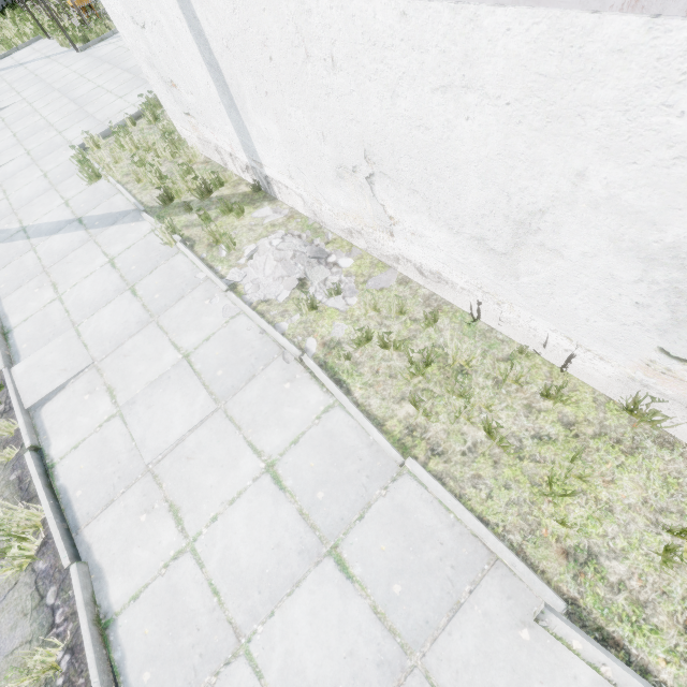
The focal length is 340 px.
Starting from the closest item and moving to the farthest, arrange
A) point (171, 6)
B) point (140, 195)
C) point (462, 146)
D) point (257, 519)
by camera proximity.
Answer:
point (462, 146)
point (257, 519)
point (171, 6)
point (140, 195)

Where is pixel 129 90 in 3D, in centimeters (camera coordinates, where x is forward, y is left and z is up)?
(1041, 649, 766)

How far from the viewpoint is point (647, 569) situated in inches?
102

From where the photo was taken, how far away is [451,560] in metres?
2.86

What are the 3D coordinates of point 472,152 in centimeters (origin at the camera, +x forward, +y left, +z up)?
(255, -96, 141)

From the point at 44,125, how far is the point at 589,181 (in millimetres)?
14582

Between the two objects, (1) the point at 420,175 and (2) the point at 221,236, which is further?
(2) the point at 221,236

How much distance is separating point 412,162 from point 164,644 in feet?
15.6

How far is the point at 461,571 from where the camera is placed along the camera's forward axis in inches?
111

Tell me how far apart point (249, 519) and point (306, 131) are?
422cm

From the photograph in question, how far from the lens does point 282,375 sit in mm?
4125

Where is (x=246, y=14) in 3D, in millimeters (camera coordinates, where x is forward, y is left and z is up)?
(3344, 946, 3203)

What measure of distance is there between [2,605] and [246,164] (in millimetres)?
6502

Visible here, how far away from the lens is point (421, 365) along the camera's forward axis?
11.9ft

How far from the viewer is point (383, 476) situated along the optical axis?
10.9 feet

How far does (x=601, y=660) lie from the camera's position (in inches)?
90.7

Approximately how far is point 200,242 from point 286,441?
12.9 feet

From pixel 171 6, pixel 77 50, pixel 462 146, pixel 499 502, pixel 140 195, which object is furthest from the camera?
pixel 77 50

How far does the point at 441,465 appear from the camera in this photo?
3250 millimetres

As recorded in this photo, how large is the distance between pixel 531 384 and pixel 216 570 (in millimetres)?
3524

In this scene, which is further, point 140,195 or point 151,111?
point 151,111

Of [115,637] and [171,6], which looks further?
[171,6]

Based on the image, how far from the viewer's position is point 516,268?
301 cm
